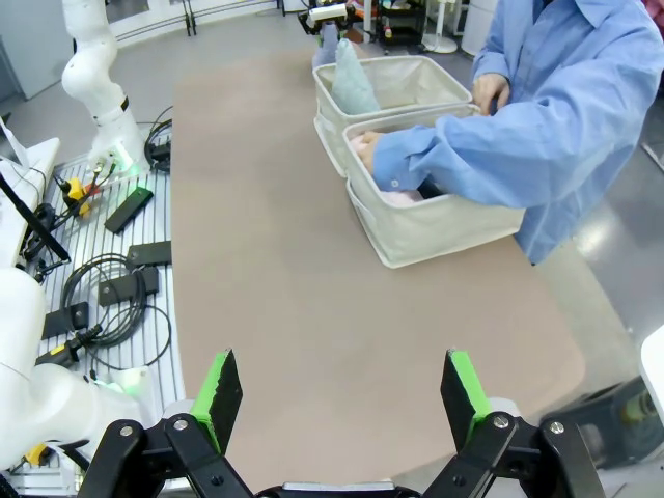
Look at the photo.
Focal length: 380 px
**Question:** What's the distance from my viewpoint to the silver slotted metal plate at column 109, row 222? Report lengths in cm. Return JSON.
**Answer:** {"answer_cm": 85.7}

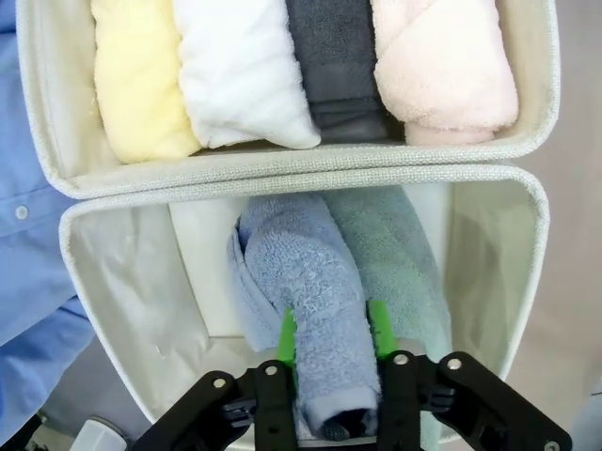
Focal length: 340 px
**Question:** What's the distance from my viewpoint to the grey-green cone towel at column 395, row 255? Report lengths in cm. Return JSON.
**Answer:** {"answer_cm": 21.5}

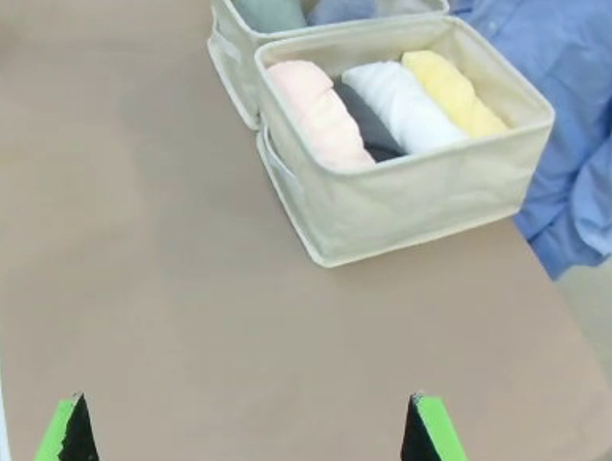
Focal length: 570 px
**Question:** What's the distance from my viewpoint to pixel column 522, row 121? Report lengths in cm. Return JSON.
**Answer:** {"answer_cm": 62.7}

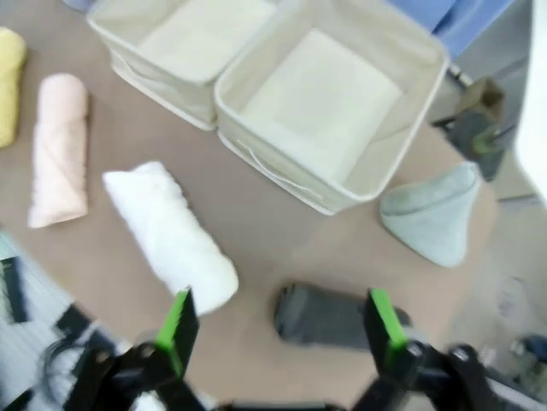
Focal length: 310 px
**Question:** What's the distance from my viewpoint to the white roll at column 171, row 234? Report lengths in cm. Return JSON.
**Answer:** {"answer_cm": 36.4}

